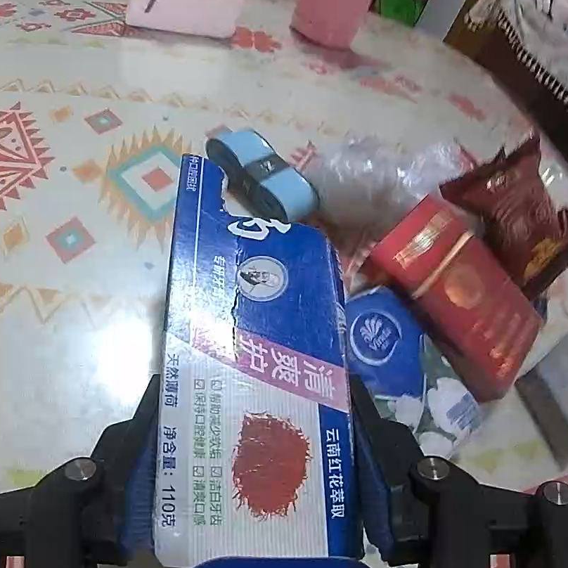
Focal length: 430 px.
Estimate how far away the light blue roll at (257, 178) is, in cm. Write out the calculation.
Real size ≈ 3.2 cm
Opposite edges: (238, 200), (279, 156)
Apparent size = √((279 - 238)² + (200 - 156)²) = 60 px
Depth = focal length · real size / apparent size = 430 · 3.2 / 60 = 22.9 cm
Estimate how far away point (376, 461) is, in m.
0.082
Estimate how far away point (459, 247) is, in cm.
19.2
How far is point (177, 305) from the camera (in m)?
0.113
